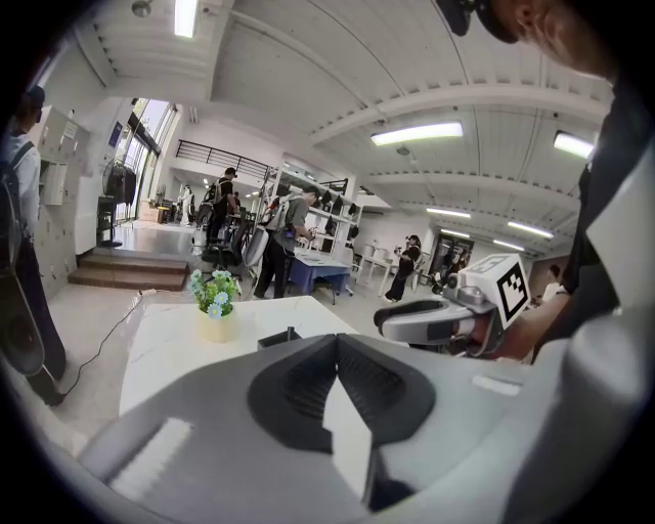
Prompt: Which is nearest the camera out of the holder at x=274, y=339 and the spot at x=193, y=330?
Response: the holder at x=274, y=339

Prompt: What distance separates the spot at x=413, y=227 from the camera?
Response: roughly 488 cm

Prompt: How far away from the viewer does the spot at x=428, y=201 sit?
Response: roughly 420 cm

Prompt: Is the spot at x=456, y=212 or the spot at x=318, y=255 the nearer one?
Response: the spot at x=318, y=255

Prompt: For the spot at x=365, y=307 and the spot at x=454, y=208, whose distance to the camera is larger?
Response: the spot at x=454, y=208

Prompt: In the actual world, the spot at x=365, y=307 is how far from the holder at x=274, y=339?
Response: roughly 260 cm

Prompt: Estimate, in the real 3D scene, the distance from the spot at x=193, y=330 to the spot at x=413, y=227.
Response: roughly 578 cm

